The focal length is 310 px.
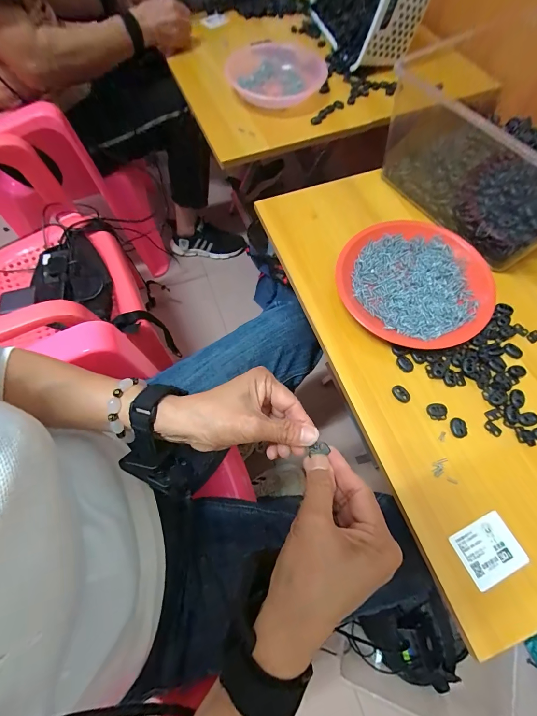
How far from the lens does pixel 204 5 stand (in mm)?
859

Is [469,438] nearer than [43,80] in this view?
Yes

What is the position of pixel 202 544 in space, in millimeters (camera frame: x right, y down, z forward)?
(-82, 230, 384)

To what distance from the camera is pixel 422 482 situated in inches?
13.03

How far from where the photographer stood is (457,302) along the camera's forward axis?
40.0 cm

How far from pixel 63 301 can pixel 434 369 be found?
503 millimetres

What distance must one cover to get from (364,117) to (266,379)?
607 millimetres

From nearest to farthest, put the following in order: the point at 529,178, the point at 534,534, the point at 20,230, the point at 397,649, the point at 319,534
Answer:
the point at 319,534 → the point at 534,534 → the point at 529,178 → the point at 397,649 → the point at 20,230

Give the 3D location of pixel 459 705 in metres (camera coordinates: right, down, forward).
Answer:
(0.374, 0.680, 0.609)

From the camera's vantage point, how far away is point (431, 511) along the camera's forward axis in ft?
1.049

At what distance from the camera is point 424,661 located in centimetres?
58.6

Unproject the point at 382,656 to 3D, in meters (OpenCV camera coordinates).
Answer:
(0.222, 0.580, 0.605)

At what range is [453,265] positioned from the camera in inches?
16.51

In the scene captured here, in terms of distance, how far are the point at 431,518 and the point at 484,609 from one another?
0.261 feet

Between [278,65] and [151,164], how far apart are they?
0.397 meters

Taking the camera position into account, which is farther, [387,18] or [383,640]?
[383,640]

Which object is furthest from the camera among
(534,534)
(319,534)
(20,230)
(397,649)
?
(20,230)

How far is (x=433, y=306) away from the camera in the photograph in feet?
1.305

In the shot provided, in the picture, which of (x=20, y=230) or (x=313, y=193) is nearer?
(x=313, y=193)

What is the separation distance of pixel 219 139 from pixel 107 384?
963mm

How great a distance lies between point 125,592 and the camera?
277 mm

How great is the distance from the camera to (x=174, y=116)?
703mm

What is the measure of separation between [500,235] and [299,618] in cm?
47.7
